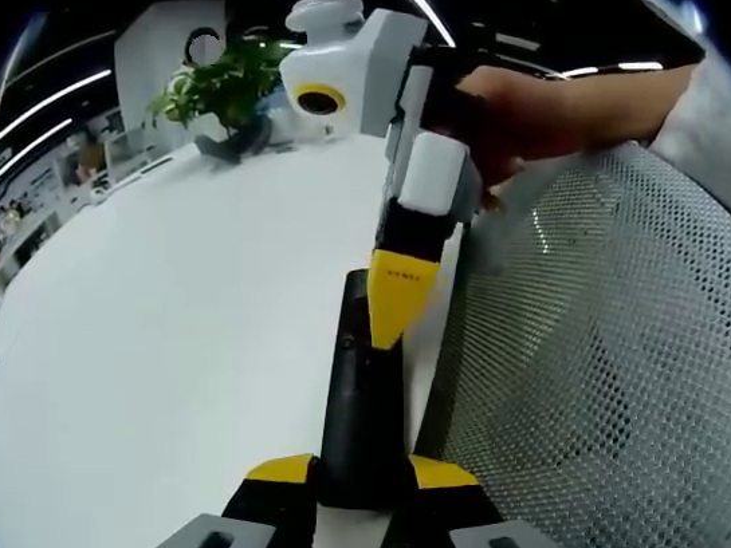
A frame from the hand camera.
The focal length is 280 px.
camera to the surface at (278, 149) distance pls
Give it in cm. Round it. Around 57cm.
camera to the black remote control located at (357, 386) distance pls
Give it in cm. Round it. Around 13cm.
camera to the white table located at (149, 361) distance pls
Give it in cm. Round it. Around 16cm.
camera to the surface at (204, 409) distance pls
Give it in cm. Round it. Around 13cm.
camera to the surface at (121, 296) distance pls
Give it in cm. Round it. Around 21cm.
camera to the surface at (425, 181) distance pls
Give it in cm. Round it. Around 10cm.
